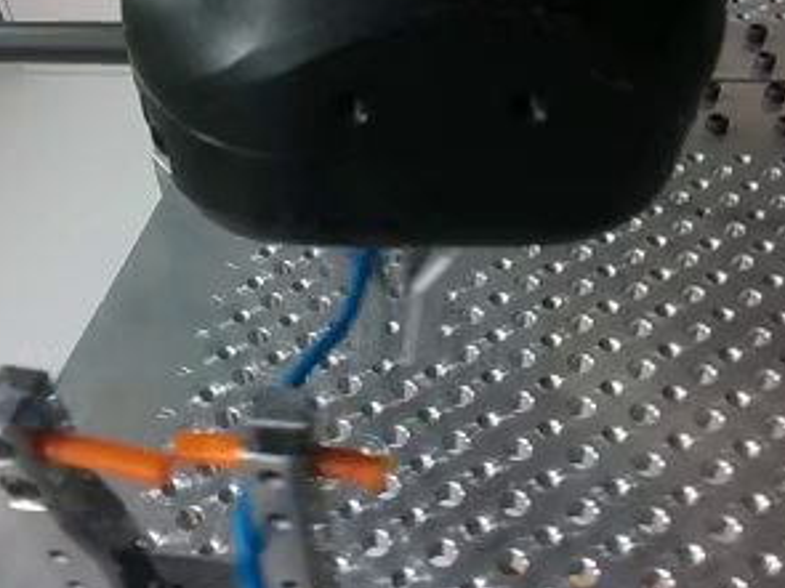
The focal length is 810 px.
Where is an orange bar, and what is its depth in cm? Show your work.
Position in the image: (86, 453)
Opposite edges: (32, 440), (169, 471)
Size in the image = √((169 - 32)² + (471 - 440)²) = 140 px
True size ≈ 1.4 cm
Depth = focal length × true size / size in the image = 810 × 1.4 / 140 = 8.1 cm
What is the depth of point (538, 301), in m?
0.311
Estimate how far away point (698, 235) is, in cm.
33.0
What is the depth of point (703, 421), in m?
0.268
